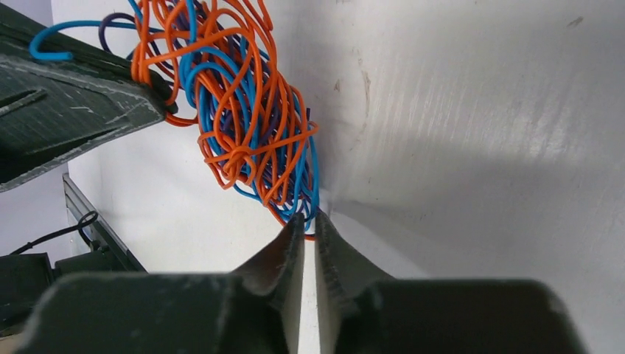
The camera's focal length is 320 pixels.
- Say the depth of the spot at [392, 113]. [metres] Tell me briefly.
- It's 0.132 meters away.
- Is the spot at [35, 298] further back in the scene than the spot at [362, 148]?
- Yes
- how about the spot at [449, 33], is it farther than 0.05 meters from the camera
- Yes
